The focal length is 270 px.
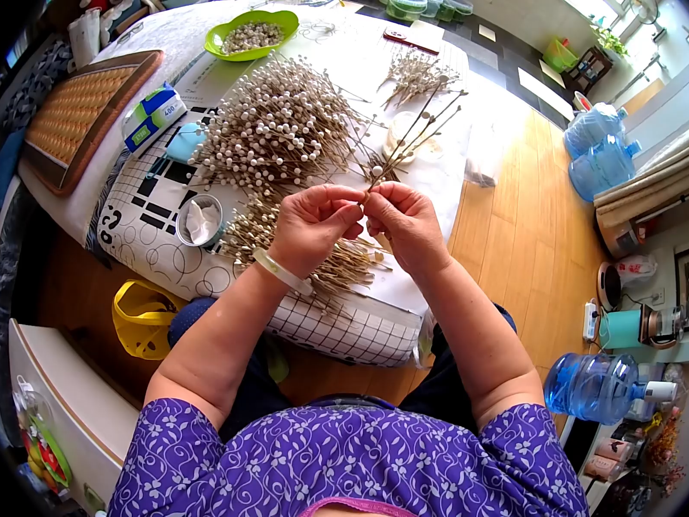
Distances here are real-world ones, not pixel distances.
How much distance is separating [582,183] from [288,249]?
5.189 feet

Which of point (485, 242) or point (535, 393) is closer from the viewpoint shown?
point (535, 393)

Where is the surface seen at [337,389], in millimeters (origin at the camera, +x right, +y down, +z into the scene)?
(-25, 392, 724)

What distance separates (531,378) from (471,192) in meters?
0.818

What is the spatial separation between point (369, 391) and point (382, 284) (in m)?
0.495

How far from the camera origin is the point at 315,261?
26.4cm

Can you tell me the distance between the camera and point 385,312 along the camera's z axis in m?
0.387

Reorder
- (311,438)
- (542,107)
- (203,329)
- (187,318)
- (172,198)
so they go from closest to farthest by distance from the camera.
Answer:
(311,438)
(203,329)
(187,318)
(172,198)
(542,107)

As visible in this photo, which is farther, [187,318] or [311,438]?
[187,318]

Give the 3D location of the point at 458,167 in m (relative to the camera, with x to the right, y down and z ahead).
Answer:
(0.223, -0.181, 0.464)

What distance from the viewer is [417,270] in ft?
0.938

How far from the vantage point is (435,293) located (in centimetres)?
28.2

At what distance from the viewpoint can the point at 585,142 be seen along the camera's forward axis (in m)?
0.914

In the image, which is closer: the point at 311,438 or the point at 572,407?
the point at 311,438

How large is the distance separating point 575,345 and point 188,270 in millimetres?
1396

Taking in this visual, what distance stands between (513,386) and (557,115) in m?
1.909

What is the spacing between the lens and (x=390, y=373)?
73.8cm

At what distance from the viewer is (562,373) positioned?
669mm

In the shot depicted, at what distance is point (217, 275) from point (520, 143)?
1349mm

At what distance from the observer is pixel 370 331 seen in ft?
1.244

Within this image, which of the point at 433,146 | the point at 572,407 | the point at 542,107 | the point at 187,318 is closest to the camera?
the point at 187,318

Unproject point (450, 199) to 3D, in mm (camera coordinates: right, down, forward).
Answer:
(193, -107, 446)

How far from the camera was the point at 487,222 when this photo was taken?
87.7cm
